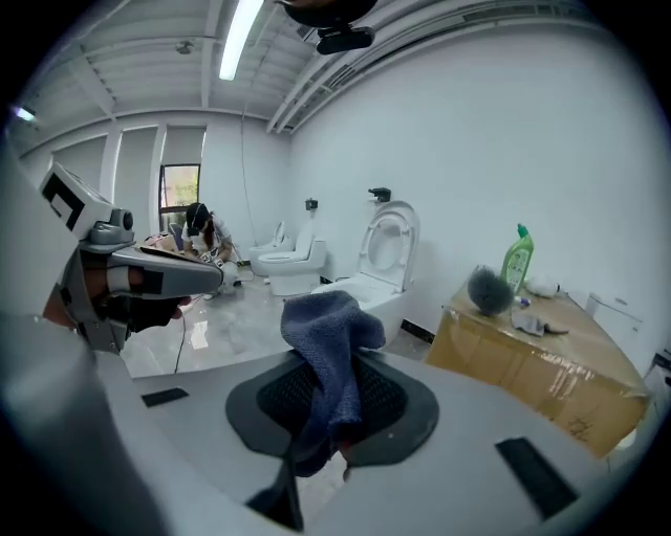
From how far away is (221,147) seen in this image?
6.336ft

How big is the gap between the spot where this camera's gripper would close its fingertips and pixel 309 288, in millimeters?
1761

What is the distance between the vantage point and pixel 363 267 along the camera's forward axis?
1.088m

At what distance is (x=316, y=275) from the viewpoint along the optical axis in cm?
185.4

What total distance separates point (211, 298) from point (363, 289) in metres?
1.591

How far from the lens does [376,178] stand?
1250 millimetres

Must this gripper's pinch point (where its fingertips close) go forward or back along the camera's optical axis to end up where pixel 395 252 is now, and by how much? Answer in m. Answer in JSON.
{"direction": "forward", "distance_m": 0.849}

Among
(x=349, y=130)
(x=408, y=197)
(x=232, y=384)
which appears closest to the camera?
(x=232, y=384)

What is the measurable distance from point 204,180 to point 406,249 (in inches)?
122.99

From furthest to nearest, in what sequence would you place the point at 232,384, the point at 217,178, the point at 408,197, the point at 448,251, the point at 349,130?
the point at 217,178 → the point at 349,130 → the point at 408,197 → the point at 448,251 → the point at 232,384

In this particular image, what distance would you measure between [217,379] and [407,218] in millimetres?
995

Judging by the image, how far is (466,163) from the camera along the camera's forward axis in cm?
70.3

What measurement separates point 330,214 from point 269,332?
141.0 centimetres

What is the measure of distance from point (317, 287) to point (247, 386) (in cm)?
184.8

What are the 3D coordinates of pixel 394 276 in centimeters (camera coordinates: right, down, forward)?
(34.3, 4.5, 91.2)

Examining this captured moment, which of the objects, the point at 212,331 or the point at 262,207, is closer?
the point at 212,331

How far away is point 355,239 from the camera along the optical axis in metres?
1.556

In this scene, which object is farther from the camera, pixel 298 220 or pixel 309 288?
pixel 298 220

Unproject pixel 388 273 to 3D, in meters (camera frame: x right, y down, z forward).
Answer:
(0.314, 0.027, 0.943)

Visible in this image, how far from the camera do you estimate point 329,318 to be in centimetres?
8.9

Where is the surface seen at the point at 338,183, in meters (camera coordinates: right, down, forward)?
(0.012, -0.963, 1.648)

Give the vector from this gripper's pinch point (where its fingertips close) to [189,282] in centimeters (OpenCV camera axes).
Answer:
(-12.2, -4.2, 0.2)

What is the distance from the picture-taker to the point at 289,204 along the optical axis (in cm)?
268.3

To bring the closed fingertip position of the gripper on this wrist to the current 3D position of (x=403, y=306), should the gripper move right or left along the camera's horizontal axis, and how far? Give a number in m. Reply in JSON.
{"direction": "right", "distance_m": 0.426}

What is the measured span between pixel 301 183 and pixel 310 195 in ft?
1.291

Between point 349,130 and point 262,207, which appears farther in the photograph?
point 262,207

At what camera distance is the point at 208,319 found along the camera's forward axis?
1.102 meters
